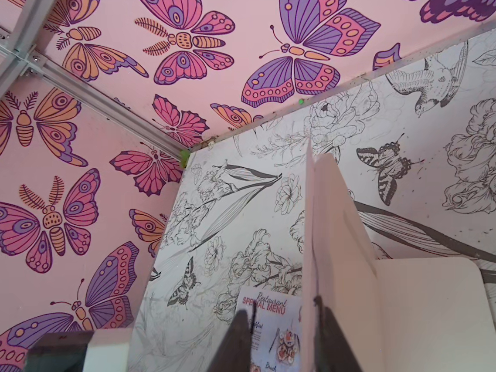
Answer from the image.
Q1. Quick check: fingertips to the pale Special Menu located at (275, 350), along the approach axis, how far?
A1. 6.6 in

Q2. To get my fingers lined up with the pale Special Menu located at (275, 350), which way and how far do I move sideways?
A2. Left 0.3 in

